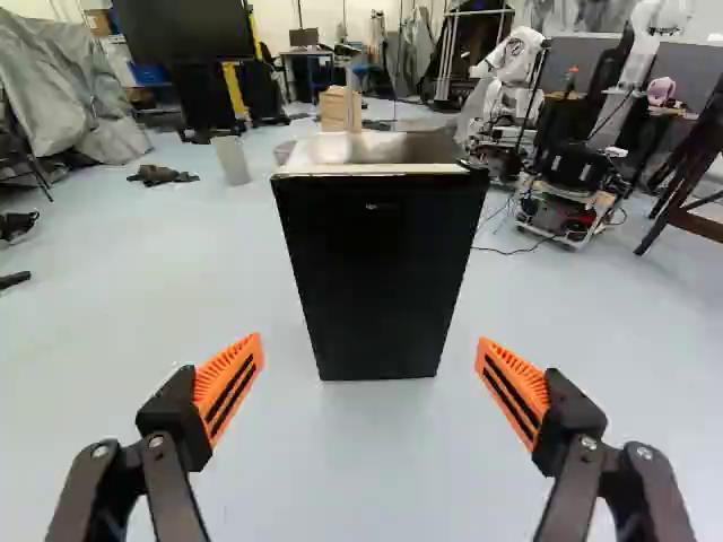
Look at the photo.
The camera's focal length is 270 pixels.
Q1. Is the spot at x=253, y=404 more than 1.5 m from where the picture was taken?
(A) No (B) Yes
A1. (A)

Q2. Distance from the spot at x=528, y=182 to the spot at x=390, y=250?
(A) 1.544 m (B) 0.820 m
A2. (A)

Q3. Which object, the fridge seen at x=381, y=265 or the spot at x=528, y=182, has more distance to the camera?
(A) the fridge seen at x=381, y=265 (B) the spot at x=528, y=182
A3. (B)

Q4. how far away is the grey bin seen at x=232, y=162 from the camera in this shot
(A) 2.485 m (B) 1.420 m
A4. (A)

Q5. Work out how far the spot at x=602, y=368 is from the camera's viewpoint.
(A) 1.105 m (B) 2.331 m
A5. (A)

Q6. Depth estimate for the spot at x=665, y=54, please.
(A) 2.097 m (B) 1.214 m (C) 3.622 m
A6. (A)

